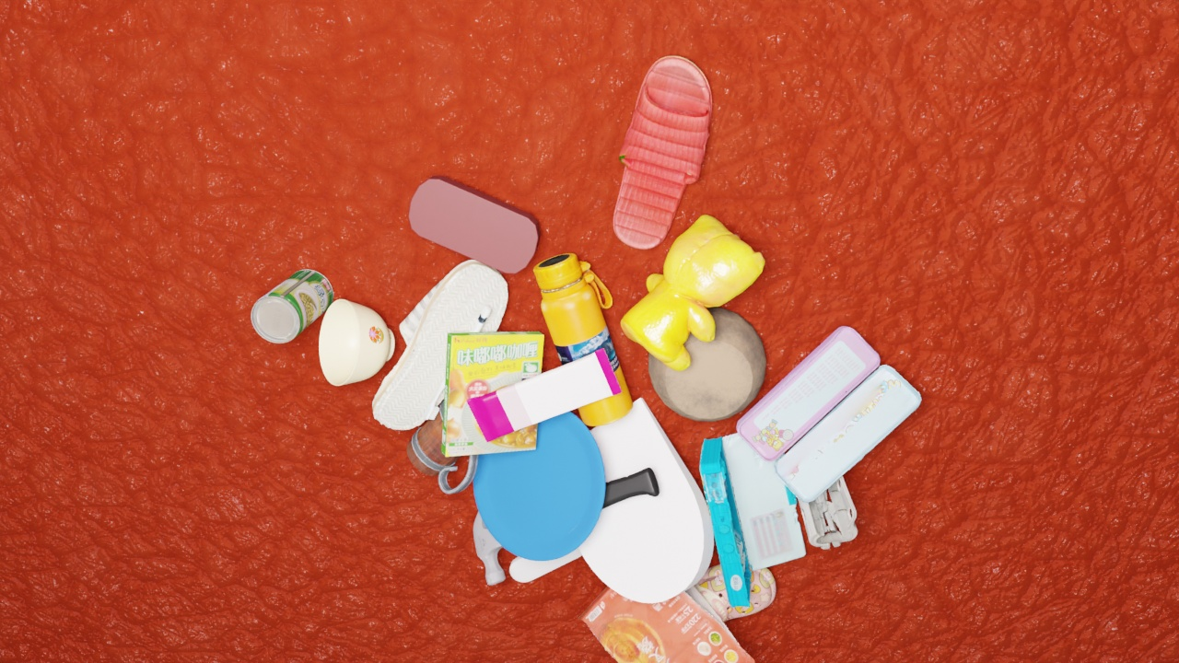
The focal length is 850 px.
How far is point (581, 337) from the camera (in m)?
1.11
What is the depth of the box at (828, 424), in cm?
114.3
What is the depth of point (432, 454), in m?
1.17
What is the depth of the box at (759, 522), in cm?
121.4
